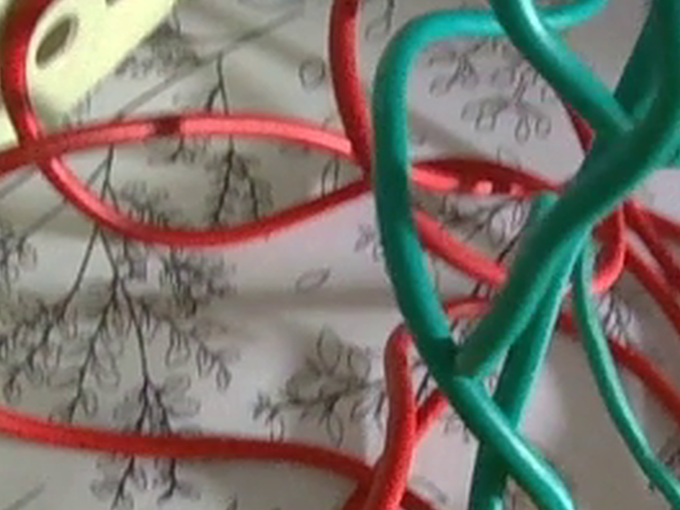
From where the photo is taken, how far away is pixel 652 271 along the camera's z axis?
0.163 m

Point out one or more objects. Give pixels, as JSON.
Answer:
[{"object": "red wire", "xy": [11, 109]}]

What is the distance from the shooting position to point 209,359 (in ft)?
0.494

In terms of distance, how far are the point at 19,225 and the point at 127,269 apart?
17 millimetres

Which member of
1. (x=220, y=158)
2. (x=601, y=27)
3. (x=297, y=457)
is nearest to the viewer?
(x=297, y=457)

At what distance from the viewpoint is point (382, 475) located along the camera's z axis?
0.141 meters

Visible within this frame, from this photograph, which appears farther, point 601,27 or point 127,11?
point 601,27

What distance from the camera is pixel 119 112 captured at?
0.168 meters

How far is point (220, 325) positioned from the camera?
153mm

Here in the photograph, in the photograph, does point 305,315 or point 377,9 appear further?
point 377,9

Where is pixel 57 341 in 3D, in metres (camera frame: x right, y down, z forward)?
(-0.040, 0.012, 0.149)

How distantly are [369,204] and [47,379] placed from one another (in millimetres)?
55

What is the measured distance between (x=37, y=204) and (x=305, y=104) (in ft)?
0.151

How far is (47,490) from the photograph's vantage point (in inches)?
5.51

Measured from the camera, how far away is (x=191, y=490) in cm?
14.2

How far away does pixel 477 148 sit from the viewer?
173 millimetres

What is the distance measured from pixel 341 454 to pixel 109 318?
1.55 inches

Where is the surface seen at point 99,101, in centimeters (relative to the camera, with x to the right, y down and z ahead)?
(-3.9, -2.5, 16.8)
